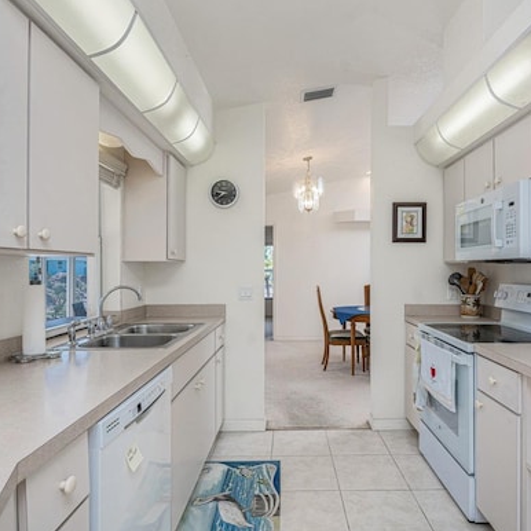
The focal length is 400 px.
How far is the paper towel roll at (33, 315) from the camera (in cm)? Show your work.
Edges: (34, 284), (33, 355)
True size ~ 28.4 cm
Apparent size = sqrt((34 - 33)**2 + (355 - 284)**2) = 71 px
Distance from the camera = focal length * true size / apparent size = 400 * 28.4 / 71 = 160.0 cm
